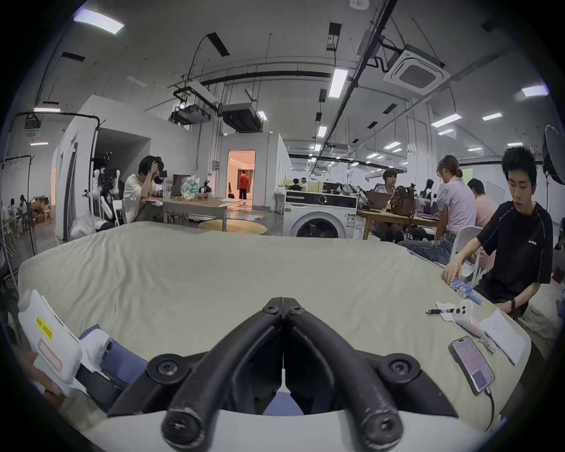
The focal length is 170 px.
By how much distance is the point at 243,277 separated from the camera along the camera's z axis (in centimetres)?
49.0

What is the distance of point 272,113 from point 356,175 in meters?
4.900

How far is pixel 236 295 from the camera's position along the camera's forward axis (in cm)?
39.4

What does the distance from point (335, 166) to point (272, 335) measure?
812.6 centimetres

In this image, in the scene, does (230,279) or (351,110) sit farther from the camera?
(351,110)

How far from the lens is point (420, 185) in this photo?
4.583 metres

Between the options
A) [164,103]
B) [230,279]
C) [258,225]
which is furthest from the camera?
[164,103]

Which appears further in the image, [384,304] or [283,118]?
[283,118]

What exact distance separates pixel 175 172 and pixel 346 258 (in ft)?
19.231

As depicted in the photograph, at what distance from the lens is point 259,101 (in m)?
5.889

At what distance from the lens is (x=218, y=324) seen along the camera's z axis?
286mm

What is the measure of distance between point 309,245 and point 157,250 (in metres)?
0.737

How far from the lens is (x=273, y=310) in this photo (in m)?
0.085

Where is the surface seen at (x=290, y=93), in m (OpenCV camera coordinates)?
(0.309, -5.428, 5.450)

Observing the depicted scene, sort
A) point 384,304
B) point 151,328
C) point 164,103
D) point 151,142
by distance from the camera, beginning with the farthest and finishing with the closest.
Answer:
point 164,103 → point 151,142 → point 384,304 → point 151,328

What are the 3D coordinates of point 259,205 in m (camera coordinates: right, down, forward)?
(-0.867, -0.780, 6.319)

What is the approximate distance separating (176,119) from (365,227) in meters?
6.521

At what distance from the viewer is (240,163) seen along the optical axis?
6273 millimetres

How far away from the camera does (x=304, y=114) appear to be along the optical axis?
21.730ft

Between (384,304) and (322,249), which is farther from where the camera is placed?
(322,249)

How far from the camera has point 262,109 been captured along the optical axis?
636.9 centimetres

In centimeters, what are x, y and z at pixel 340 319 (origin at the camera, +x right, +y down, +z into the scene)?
(13.0, 20.7, 32.3)

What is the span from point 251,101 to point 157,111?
149.95 inches
